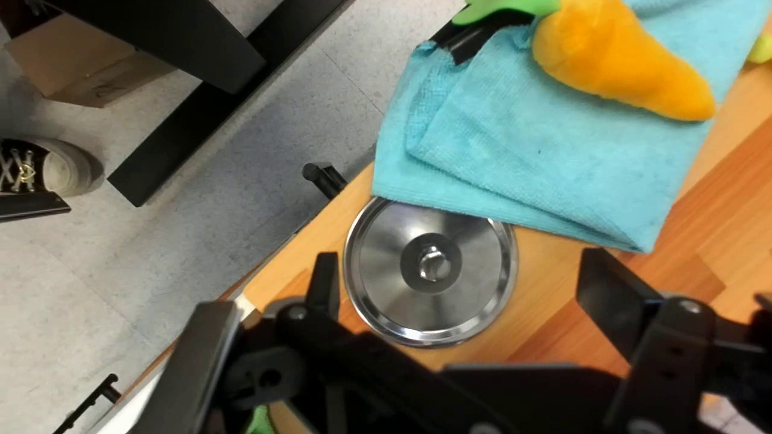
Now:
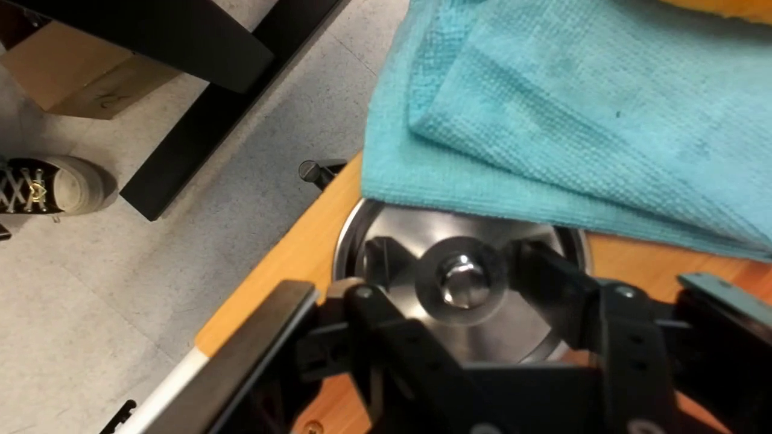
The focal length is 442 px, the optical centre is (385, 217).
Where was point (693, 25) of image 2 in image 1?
[587, 99]
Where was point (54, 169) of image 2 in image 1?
[44, 151]
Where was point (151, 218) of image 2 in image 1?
[136, 204]
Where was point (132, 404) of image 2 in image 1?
[114, 377]
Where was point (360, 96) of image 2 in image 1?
[342, 104]
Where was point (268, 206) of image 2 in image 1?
[250, 199]
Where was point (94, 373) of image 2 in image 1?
[69, 351]
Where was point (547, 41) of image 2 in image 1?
[498, 101]
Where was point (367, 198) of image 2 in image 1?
[376, 195]
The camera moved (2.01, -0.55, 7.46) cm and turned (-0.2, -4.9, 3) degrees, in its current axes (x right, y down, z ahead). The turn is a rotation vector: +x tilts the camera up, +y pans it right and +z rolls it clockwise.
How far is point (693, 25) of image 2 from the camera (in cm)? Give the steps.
Same point in image 1: (587, 99)
Lens distortion: small
Corrected for the turn = (587, 99) rotated by (0.2, 4.9, -3) degrees = (628, 80)
Shift in x = 628 − 693 = -65 px
Pixels from centre = 628 − 385 = 243 px
Depth = (focal length × move right − pixels from centre × move ahead) / shift = (442 × 2.01 − 243 × 7.46) / (-65) = (888.42 − 1812.78) / (-65) = -924.36 / (-65) = 14.2 cm
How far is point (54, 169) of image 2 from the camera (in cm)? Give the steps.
Same point in image 1: (44, 151)
Lens distortion: small
Corrected for the turn = (44, 151) rotated by (0.2, 4.9, -3) degrees = (98, 169)
Shift in x = 98 − 54 = 44 px
Pixels from centre = 98 − 385 = -287 px
Depth = (focal length × move right − pixels from centre × move ahead) / shift = (442 × 2.01 − (-287) × 7.46) / 44 = (888.42 − (-2141.02)) / 44 = 3029.44 / 44 = 68.9 cm
